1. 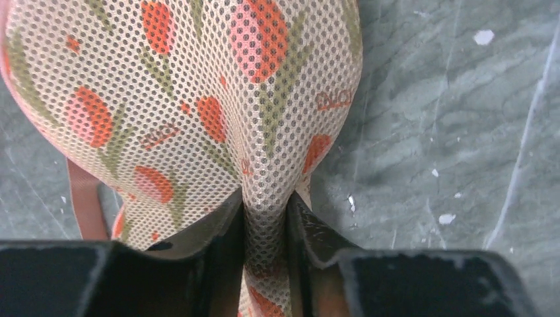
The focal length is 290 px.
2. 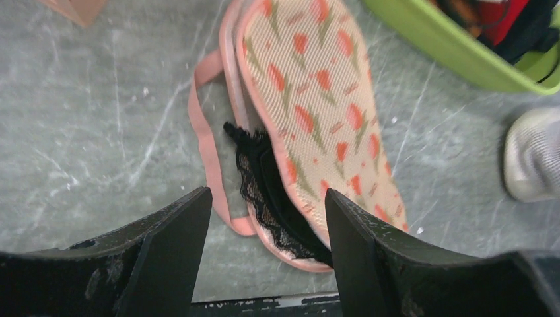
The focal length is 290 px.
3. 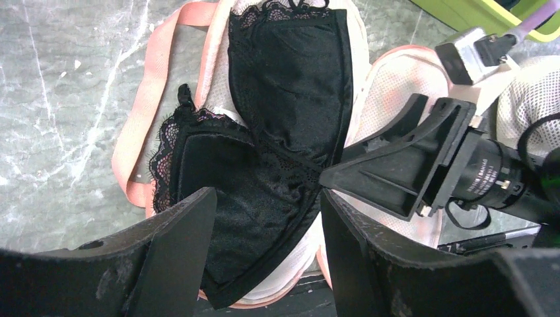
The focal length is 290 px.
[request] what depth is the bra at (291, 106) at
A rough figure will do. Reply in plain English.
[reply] Approximately 26 cm.
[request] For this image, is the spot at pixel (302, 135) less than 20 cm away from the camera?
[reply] No
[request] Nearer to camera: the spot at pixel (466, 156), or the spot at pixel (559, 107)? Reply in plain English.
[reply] The spot at pixel (466, 156) is in front.
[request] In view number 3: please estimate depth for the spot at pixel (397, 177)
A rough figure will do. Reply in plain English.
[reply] 23 cm, roughly.
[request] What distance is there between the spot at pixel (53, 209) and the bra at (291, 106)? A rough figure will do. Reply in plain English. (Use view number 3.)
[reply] That's roughly 21 cm.
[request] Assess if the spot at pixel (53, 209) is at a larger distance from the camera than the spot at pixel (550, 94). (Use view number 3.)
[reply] No
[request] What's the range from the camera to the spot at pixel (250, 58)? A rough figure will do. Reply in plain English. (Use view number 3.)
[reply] That's 24 cm.
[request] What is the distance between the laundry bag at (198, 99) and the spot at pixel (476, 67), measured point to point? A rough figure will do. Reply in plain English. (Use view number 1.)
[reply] Around 13 cm.
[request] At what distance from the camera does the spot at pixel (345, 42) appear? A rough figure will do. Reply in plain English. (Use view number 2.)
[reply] I'd estimate 32 cm.
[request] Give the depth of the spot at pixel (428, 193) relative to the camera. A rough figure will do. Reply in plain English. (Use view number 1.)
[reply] It's about 16 cm away.
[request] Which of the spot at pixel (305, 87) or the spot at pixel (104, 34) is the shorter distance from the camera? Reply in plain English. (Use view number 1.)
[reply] It looks like the spot at pixel (305, 87) is nearer.
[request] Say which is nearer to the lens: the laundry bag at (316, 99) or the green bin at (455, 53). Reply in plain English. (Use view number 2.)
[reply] The laundry bag, by the look of it.
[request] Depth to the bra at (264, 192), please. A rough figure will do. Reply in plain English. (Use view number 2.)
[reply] About 27 cm from the camera.
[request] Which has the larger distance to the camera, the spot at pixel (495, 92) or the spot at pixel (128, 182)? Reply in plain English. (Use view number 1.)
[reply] Looks like the spot at pixel (128, 182).
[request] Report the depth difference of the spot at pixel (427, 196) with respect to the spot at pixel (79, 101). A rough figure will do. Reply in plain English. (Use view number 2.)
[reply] by 14 cm
